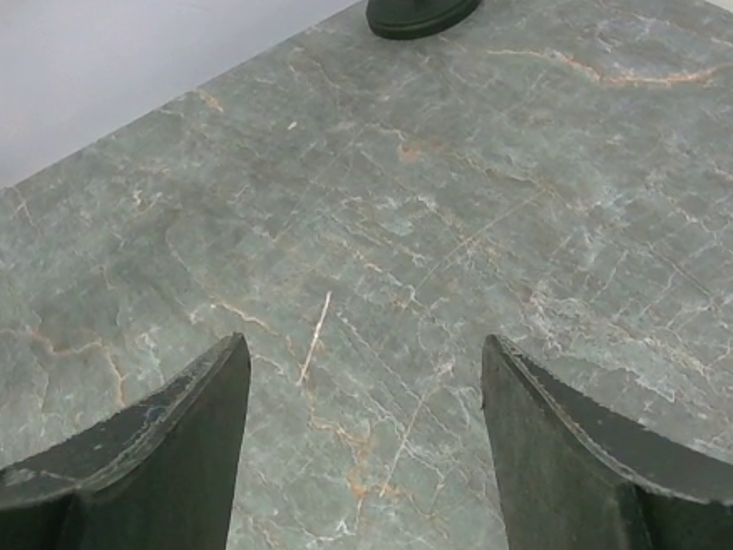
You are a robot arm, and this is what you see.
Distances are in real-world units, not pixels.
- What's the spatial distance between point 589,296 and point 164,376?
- approximately 27.0 centimetres
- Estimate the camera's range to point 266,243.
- approximately 48.1 centimetres
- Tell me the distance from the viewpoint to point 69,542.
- approximately 6.2 centimetres
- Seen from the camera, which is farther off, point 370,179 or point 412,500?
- point 370,179
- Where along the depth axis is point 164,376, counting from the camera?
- approximately 42.9 centimetres
